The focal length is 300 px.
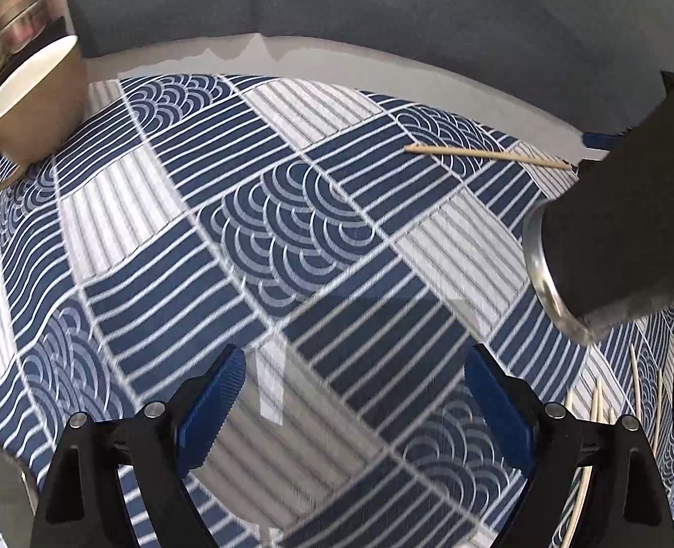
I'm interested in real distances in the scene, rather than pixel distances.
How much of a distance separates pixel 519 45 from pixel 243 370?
1.072 feet

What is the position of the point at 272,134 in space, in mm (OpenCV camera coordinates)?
(-41, -87, 172)

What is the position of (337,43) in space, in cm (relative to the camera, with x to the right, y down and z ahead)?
(-0.3, -21.2, 22.0)

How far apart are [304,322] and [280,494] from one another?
0.265 ft

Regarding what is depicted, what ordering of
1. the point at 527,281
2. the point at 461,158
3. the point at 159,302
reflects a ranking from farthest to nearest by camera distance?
the point at 461,158
the point at 527,281
the point at 159,302

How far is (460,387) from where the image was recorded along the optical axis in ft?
0.44

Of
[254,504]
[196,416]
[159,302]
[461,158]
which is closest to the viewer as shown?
[196,416]

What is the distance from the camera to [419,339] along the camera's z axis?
0.14 meters

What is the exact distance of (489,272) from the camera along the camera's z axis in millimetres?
161

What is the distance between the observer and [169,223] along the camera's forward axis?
14.0 centimetres

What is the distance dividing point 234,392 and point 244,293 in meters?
0.05

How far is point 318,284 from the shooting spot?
0.467 ft

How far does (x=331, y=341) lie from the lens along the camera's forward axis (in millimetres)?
134

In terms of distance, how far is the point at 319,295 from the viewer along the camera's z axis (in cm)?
14.1

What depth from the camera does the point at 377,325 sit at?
140mm

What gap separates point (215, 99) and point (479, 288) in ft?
0.70

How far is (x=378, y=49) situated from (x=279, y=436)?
302 millimetres

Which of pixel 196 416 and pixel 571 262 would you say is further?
pixel 571 262

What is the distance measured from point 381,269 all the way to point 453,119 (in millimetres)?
152

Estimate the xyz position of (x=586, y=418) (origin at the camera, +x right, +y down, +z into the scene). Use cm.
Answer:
(16.7, 10.1, 13.5)

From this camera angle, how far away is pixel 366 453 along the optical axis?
117mm

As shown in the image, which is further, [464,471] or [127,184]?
[127,184]

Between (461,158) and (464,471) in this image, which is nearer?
(464,471)
